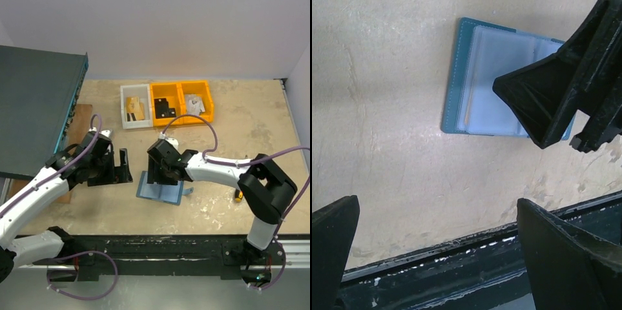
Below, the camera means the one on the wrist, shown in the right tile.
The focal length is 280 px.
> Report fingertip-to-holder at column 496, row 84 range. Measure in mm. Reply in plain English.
About 135 mm straight-line.
